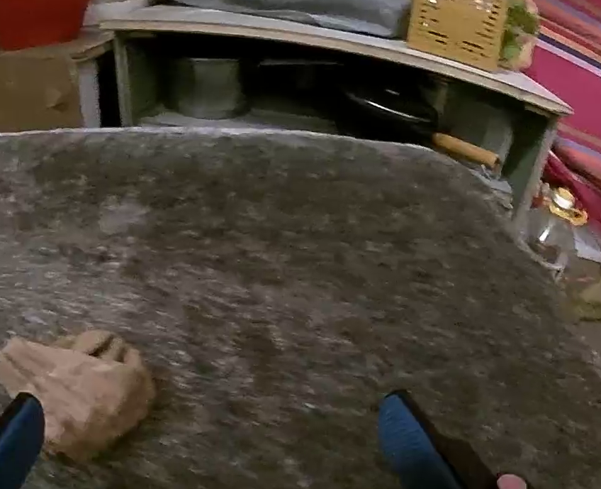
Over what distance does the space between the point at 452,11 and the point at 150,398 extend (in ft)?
2.203

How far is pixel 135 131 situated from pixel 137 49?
425 mm

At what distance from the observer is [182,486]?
0.131 meters

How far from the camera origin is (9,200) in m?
0.243

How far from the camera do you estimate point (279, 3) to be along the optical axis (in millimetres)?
671

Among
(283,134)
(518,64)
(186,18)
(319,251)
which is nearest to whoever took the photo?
(319,251)

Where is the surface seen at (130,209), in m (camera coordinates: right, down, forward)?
(-0.104, -0.022, 0.256)

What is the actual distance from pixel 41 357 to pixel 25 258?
12.3 cm

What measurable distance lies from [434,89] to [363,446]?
78.3 centimetres

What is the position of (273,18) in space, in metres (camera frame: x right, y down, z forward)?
(-0.030, -0.388, 0.684)

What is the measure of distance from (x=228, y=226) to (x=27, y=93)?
501mm

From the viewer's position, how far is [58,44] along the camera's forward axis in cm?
57.6

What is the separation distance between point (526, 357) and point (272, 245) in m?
0.155

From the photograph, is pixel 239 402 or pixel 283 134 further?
pixel 283 134

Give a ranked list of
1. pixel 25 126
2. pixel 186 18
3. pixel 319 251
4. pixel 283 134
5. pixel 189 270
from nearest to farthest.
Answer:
pixel 189 270 < pixel 319 251 < pixel 283 134 < pixel 25 126 < pixel 186 18

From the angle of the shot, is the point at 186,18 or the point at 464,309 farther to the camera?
the point at 186,18

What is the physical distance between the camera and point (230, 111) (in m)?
0.785

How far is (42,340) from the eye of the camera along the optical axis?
168 millimetres

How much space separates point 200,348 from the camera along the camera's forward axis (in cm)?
18.2

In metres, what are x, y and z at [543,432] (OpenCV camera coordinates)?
(0.119, 0.083, 0.168)

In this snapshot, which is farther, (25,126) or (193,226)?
(25,126)

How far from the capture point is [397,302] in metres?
0.224

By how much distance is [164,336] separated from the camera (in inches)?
7.26
